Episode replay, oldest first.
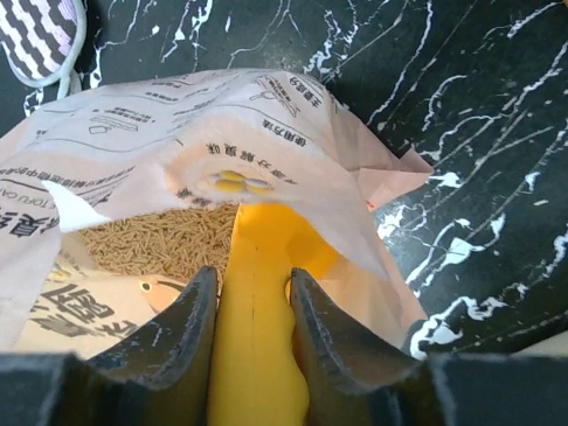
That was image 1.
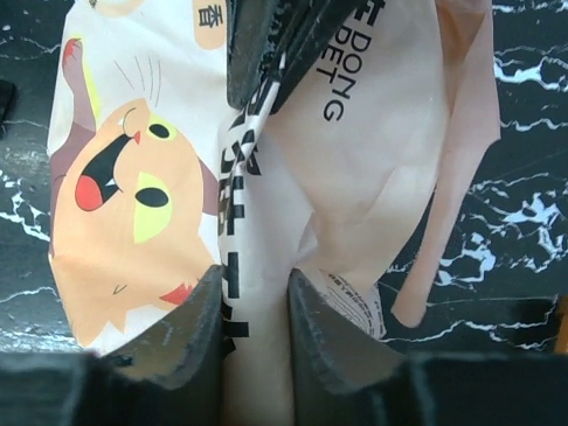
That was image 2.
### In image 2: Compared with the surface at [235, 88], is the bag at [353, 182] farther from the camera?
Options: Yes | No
Yes

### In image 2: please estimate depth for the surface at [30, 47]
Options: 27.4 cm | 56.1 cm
27.4 cm

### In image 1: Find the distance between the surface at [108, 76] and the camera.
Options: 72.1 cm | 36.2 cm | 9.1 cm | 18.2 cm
36.2 cm

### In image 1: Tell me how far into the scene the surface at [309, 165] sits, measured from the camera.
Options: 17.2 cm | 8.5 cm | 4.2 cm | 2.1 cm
17.2 cm

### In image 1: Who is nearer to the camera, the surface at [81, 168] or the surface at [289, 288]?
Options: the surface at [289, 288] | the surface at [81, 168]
the surface at [289, 288]

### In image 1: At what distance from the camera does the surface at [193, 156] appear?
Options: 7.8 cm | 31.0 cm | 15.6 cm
15.6 cm

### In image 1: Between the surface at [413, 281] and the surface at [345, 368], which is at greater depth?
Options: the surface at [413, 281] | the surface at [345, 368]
the surface at [413, 281]

